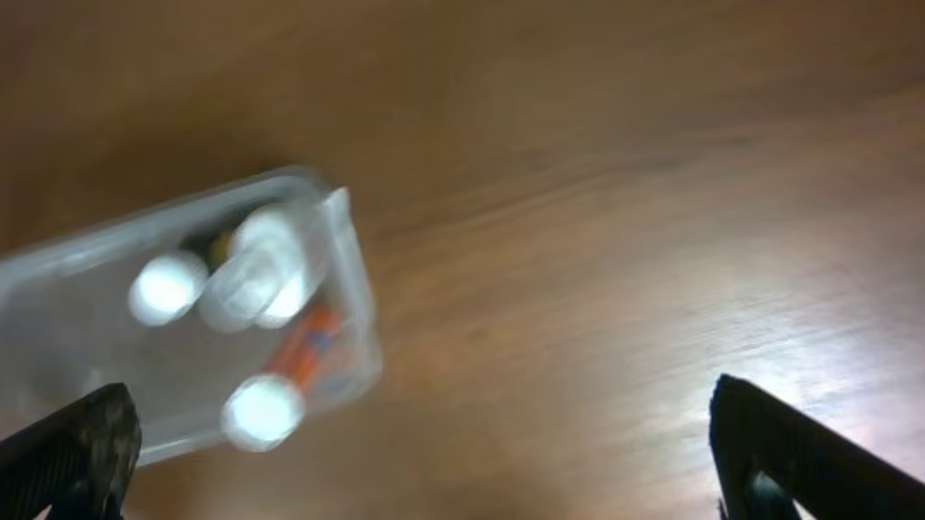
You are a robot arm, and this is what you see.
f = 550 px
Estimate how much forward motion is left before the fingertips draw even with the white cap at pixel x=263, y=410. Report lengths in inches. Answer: Close to 5.4 inches.
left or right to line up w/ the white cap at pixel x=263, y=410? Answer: Left, as far as I can tell.
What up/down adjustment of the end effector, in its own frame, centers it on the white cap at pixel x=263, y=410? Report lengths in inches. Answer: It's 5.2 inches down in the gripper's frame.
